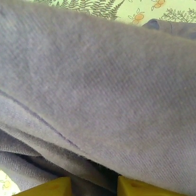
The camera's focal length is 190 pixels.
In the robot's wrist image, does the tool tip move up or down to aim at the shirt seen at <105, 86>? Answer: up
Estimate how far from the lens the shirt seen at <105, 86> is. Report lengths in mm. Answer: about 55mm
